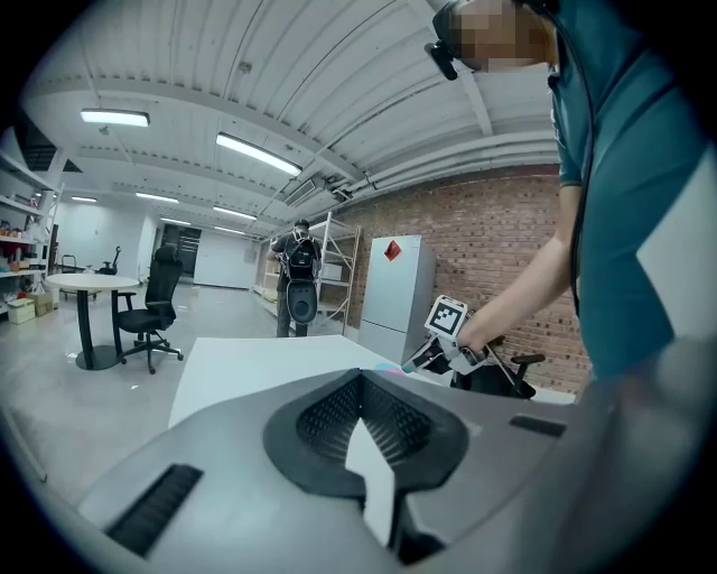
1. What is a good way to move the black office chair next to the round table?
Hold it by the backrest and roll it slowly on its wheels, steering clear of the table.
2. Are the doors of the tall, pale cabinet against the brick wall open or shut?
The doors of the tall, pale cabinet are shut.
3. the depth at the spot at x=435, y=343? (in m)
0.315
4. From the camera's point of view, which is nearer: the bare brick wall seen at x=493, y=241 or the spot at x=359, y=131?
bare brick wall seen at x=493, y=241
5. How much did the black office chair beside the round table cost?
The photo can't show what the chair cost.
